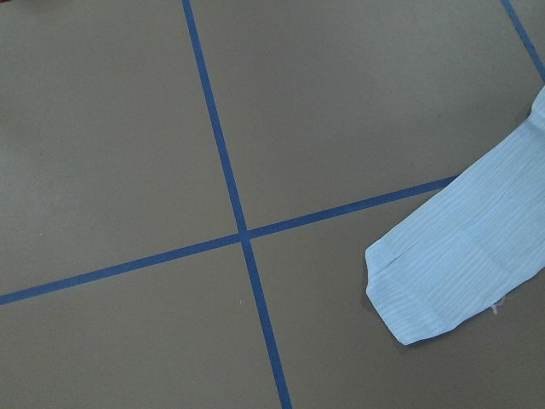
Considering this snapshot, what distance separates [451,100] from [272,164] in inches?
8.98

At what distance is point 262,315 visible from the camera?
413mm

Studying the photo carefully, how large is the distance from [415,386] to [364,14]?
0.443 metres

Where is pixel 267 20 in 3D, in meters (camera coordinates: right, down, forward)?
(-0.007, -0.242, 0.513)

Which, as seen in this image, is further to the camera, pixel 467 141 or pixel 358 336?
pixel 467 141

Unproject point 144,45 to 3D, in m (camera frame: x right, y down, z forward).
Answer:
(-0.165, -0.207, 0.508)

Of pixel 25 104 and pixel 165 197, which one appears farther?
pixel 25 104

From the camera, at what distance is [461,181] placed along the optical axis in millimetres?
444

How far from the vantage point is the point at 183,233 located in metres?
0.440

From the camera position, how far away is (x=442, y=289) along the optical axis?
0.411 m

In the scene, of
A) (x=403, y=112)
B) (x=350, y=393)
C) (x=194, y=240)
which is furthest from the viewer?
(x=403, y=112)

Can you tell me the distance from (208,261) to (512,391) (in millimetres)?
331

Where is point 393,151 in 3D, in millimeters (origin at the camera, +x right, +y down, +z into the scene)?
(140, -64, 458)

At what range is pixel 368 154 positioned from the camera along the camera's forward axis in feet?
1.503

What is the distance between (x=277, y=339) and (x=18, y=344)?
0.890ft

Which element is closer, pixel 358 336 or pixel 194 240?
pixel 358 336

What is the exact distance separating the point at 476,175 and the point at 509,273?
0.111 metres

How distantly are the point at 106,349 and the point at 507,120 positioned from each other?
514mm

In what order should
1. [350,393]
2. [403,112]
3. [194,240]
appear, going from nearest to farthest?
[350,393], [194,240], [403,112]

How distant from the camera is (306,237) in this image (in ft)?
1.423

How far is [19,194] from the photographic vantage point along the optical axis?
1.502 feet

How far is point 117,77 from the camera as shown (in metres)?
0.496

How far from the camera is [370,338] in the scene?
1.325ft
